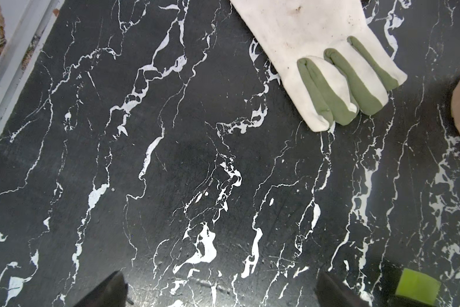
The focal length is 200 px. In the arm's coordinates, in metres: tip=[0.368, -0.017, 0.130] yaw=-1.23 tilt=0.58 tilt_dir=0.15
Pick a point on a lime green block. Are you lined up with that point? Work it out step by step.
Lime green block: pixel (418, 287)
Spot straight below the gripper: (210, 233)
Gap right in the picture ≈ 0.223 m
Gap up in the picture ≈ -0.055 m
Picture right, in the arm's axes = (cos(yaw), sin(yaw)) = (cos(-1.23), sin(-1.23)) = (0.334, -0.942)
Picture up, in the arm's axes = (-sin(yaw), cos(yaw)) = (0.942, 0.334)
Move = gap right × picture right + gap up × picture up = 0.223 × (0.334, -0.942) + (-0.055) × (0.942, 0.334) = (0.023, -0.228) m
New position = tip + move = (0.368, -0.017) + (0.023, -0.228) = (0.391, -0.245) m
Length of the move = √(0.023² + (-0.228)²) = 0.229 m
Lined up (within 0.02 m)? 0.229 ≥ 0.02, so no
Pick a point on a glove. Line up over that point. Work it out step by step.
Glove: pixel (336, 68)
Spot straight below the gripper: (210, 233)
Gap right in the picture ≈ 0.147 m
Gap up in the picture ≈ 0.177 m
Picture right, in the arm's axes = (cos(yaw), sin(yaw)) = (cos(-1.23), sin(-1.23)) = (0.334, -0.942)
Picture up, in the arm's axes = (-sin(yaw), cos(yaw)) = (0.942, 0.334)
Move = gap right × picture right + gap up × picture up = 0.147 × (0.334, -0.942) + 0.177 × (0.942, 0.334) = (0.216, -0.079) m
New position = tip + move = (0.368, -0.017) + (0.216, -0.079) = (0.584, -0.096) m
Length of the move = √(0.216² + (-0.079)²) = 0.230 m
Lined up before the move (within 0.02 m)? 0.230 ≥ 0.02, so no
